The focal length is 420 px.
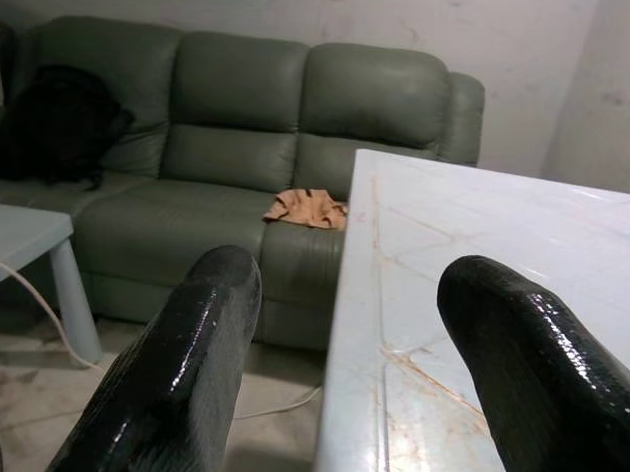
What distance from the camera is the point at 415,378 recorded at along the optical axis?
26.7 centimetres

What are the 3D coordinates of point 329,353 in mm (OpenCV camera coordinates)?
(10, 78, 282)

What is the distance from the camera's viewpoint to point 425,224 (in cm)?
51.5

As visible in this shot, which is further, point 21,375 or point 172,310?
point 21,375

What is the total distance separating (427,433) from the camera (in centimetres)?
22.9

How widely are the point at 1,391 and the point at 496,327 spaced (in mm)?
1282

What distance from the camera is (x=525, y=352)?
0.068 m

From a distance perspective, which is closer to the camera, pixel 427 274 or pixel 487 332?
pixel 487 332

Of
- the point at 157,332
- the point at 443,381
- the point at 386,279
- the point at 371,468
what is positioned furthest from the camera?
the point at 386,279

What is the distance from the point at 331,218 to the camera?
119.8cm

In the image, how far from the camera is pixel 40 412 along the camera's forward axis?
38.95 inches

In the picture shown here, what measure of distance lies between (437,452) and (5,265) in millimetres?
899

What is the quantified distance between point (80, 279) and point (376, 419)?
1.045 meters

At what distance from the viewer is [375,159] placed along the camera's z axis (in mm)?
820

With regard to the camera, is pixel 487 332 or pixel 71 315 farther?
pixel 71 315

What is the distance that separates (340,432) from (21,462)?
968mm

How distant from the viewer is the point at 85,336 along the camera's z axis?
1108 mm

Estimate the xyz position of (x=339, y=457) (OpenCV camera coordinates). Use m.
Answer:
(0.012, 0.110, 0.209)

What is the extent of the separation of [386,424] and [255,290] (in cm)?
16.9

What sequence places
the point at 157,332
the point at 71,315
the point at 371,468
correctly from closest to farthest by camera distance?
the point at 157,332 → the point at 371,468 → the point at 71,315

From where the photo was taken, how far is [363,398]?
24.7 centimetres

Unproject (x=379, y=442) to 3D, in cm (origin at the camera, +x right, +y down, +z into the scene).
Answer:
(3.4, 10.8, 22.0)

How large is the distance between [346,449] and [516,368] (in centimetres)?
16.8
